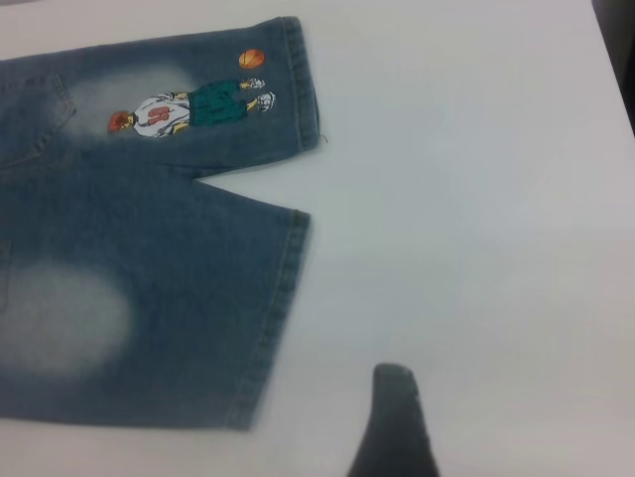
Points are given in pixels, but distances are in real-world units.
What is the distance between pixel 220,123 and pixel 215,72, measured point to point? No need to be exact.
67 mm
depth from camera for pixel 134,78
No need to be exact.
640 mm
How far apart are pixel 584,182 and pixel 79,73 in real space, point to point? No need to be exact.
506 mm
